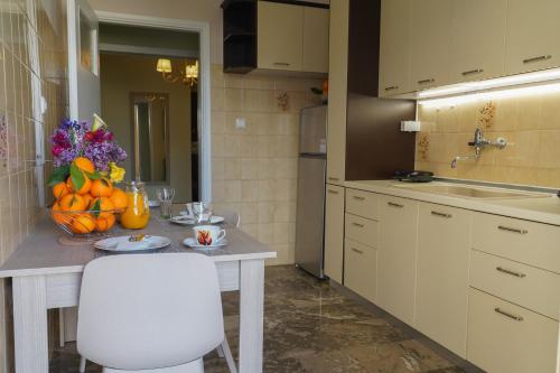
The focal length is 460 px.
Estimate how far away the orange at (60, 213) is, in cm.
155.1
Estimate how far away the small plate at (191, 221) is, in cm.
199.9
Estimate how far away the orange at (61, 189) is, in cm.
158.5
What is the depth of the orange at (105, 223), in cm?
166.1
